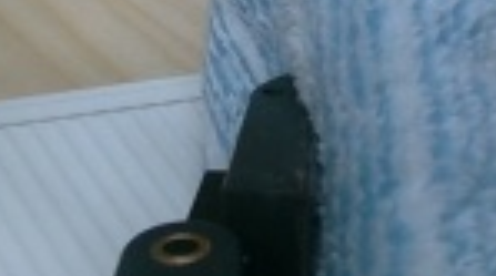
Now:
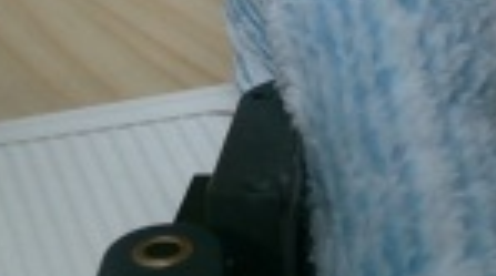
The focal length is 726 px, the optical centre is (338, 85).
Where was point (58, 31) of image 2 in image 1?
[67, 13]
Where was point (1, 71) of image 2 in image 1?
out of view
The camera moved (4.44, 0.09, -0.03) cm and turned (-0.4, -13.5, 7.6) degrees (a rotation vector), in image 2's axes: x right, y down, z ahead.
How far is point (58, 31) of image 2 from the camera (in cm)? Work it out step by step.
Match in image 1: (67, 13)
Lens distortion: small
With the camera's turn undone = (67, 13) rotated by (0.4, 13.5, -7.6) degrees = (242, 36)
Parallax in x = 242 - 58 = 184 px
Pixels from centre = 242 - 338 = -96 px
Depth = (focal length * move right - pixels from centre * move ahead) / parallax = (726 * 4.44 - (-96) * (-0.03)) / 184 = (3223.44 - 2.88) / 184 = 3220.56 / 184 = 17.5 cm
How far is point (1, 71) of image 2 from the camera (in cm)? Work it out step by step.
Match in image 1: out of view, so can't triangulate
Estimated depth: about 17.4 cm
